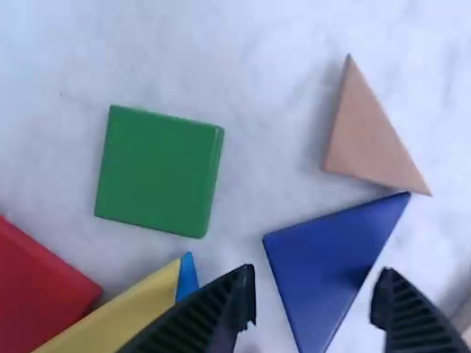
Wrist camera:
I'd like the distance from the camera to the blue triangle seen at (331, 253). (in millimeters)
129 millimeters.
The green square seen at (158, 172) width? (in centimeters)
Maybe 3.5 centimeters.
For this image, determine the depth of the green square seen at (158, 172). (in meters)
That's 0.123 meters.
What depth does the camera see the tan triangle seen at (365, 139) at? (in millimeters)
Its depth is about 119 millimeters.
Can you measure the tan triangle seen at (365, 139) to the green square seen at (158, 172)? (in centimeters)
About 6.3 centimeters.
